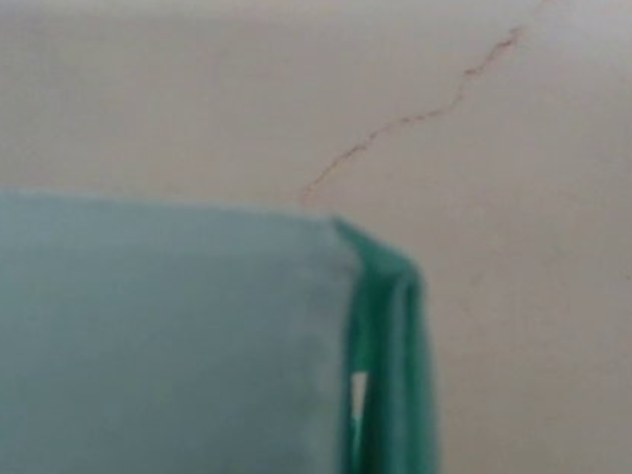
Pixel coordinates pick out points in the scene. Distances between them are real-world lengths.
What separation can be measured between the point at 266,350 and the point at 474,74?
0.078 meters

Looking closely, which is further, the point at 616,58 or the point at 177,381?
the point at 616,58

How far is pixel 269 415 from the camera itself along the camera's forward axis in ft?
0.345

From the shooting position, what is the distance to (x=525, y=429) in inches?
4.50

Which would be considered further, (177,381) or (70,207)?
(70,207)

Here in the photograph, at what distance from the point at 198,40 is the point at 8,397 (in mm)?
87

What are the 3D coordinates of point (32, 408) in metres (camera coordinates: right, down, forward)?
(-0.052, 0.032, 0.109)

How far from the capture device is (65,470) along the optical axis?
10.3 cm

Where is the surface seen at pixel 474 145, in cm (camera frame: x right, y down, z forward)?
(3.5, -2.0, 13.2)

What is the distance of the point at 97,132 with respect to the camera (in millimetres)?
136

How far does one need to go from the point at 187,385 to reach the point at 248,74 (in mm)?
71

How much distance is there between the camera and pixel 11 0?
147 millimetres

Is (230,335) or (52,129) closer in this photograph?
(230,335)

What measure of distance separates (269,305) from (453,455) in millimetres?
47

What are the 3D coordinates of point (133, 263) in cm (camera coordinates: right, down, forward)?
(-3.7, 0.6, 12.2)

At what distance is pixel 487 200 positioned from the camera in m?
0.128

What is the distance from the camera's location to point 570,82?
5.32 inches

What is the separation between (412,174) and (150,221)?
57 mm

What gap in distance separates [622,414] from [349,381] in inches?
2.20

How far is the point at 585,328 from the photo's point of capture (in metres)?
0.119

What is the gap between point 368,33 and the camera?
0.140 metres
